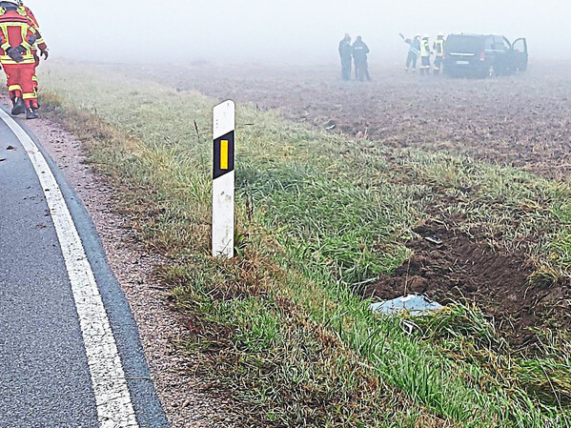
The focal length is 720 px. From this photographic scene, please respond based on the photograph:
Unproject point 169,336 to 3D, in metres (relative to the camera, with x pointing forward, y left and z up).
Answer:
(3.87, 0.63, -0.66)

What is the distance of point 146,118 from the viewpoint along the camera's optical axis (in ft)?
42.1

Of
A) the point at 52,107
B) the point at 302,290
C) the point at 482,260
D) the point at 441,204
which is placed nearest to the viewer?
the point at 302,290

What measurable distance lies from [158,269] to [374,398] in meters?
2.08

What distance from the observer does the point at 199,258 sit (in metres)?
4.93

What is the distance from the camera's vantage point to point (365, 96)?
64.4 ft

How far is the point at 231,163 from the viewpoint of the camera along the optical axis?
4.92 m

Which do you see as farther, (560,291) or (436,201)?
(436,201)

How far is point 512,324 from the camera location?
4768 mm

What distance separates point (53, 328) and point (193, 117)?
949 cm

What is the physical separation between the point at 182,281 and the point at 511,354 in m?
2.09

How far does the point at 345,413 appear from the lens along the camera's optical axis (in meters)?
3.10

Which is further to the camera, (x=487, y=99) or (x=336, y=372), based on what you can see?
(x=487, y=99)

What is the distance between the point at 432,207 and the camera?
7104mm

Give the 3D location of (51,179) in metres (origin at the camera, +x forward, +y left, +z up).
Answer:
(7.39, 2.41, 0.35)

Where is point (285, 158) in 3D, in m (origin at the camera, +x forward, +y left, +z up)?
(9.28, 0.00, 0.71)

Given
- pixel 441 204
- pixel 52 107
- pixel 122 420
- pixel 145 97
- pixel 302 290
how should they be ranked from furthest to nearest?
pixel 145 97
pixel 52 107
pixel 441 204
pixel 302 290
pixel 122 420

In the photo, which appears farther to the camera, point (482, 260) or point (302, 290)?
point (482, 260)

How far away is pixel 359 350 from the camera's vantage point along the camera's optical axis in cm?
382

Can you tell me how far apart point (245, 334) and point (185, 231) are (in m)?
1.88

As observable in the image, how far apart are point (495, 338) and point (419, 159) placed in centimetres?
494

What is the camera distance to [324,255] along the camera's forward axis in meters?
6.14

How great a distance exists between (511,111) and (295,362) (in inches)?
531
